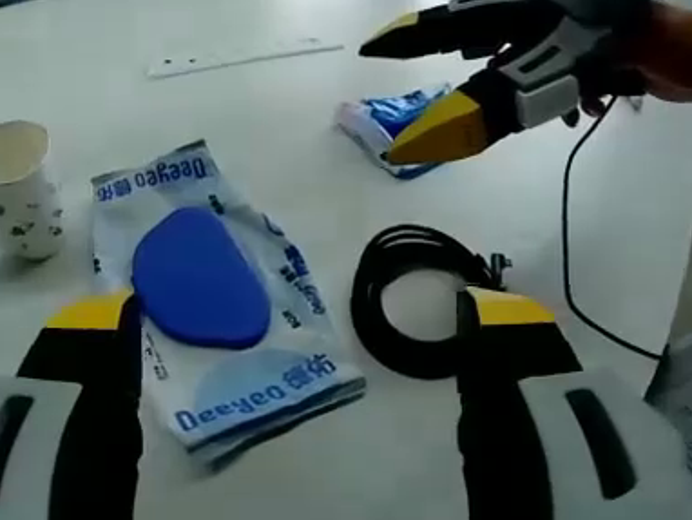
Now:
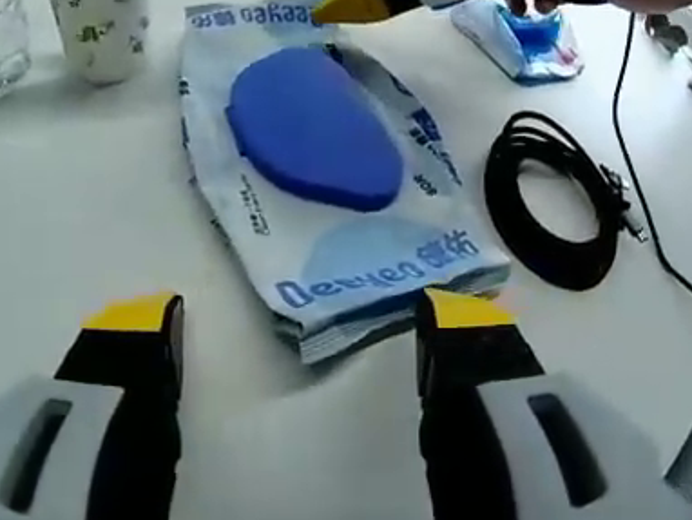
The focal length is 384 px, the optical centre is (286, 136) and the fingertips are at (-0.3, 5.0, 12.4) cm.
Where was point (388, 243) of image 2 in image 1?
[259, 372]
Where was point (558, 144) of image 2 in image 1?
[426, 246]
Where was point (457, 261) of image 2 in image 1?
[315, 381]
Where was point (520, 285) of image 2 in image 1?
[378, 388]
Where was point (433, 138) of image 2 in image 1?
[301, 273]
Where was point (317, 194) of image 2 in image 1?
[202, 343]
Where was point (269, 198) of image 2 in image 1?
[166, 350]
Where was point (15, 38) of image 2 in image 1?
out of view
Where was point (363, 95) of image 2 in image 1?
[239, 243]
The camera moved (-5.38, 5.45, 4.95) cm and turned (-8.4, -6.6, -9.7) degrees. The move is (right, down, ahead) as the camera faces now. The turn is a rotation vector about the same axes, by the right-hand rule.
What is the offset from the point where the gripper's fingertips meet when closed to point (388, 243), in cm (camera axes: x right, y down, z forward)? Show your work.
Same point in image 1: (259, 372)
Lens distortion: too large to triangulate
Depth by eye ≈ 14.7 cm
Right of the camera ≈ 4.1 cm
Down from the camera ≈ 4.3 cm
Offset = (right, down, depth) - fingertips = (4.1, 4.3, 14.7) - (-0.3, 5.0, 12.4) = (4.4, -0.7, 2.3) cm
Is that point where the fingertips would close? no
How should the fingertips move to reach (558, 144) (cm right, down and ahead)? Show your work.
Same point in image 1: (426, 246)
Lens distortion: too large to triangulate
Depth by eye ≈ 20.5 cm
Right of the camera ≈ 17.8 cm
Down from the camera ≈ 0.5 cm
Offset = (right, down, depth) - fingertips = (17.8, 0.5, 20.5) - (-0.3, 5.0, 12.4) = (18.1, -4.5, 8.1) cm
Is that point where the fingertips would close? no
